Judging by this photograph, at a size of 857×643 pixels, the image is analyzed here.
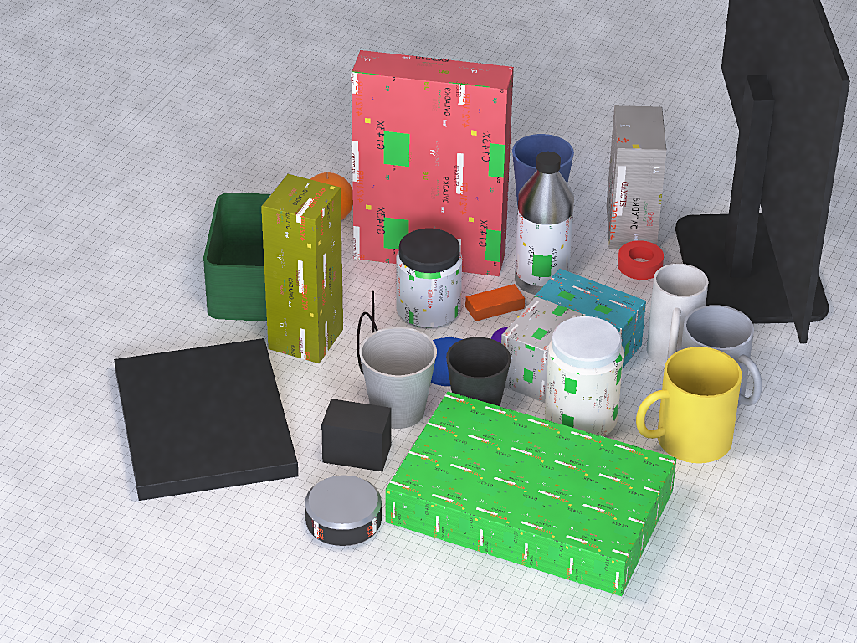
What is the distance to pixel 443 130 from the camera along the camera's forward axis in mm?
2573

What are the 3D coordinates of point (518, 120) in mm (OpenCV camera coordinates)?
(127, -284, 2977)

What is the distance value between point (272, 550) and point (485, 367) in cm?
35.7

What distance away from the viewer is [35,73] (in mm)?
3055

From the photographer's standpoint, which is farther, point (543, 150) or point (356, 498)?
point (543, 150)

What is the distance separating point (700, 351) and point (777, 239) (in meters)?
0.190

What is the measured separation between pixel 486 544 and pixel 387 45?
41.30 inches

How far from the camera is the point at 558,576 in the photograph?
2.296 m

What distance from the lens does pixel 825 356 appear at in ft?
8.492

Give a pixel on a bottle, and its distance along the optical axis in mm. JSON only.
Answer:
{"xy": [543, 225], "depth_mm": 2603}

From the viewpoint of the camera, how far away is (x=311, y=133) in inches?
115.95

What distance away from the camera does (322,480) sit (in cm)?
236.1

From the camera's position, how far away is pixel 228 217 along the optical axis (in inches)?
106.82

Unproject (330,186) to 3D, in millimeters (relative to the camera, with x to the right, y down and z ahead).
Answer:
(-116, -159, 2477)

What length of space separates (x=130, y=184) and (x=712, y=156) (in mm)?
800

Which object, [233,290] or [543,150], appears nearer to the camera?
[233,290]

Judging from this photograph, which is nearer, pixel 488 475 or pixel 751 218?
pixel 488 475

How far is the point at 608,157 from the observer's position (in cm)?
290.8
